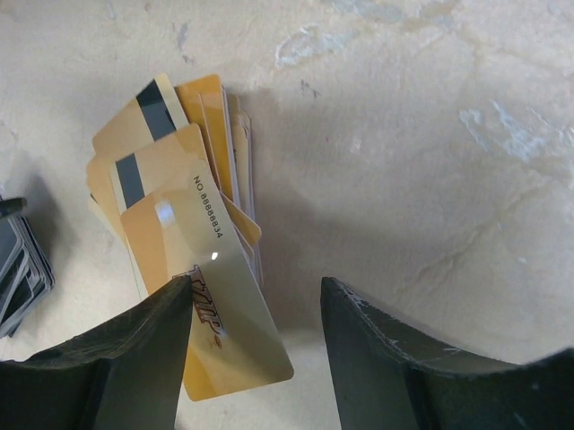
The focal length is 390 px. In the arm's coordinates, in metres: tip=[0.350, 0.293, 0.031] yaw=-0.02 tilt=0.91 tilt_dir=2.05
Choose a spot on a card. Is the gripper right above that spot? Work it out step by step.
Card: pixel (183, 239)
Spot straight below the gripper: (258, 289)
Gap right in the picture ≈ -0.024 m
Gap up in the picture ≈ 0.019 m
Picture right, in the arm's axes = (cos(yaw), sin(yaw)) = (cos(-0.02), sin(-0.02)) = (1.000, -0.020)
Picture up, in the arm's axes = (-sin(yaw), cos(yaw)) = (0.020, 1.000)
Move = gap right * picture right + gap up * picture up = -0.024 * (1.000, -0.020) + 0.019 * (0.020, 1.000) = (-0.024, 0.019) m
New position = tip + move = (0.350, 0.293) + (-0.024, 0.019) = (0.326, 0.312) m
Distance to move = sqrt((-0.024)^2 + 0.019^2) = 0.031 m
Lined up (within 0.02 m)? 0.031 >= 0.02, so no
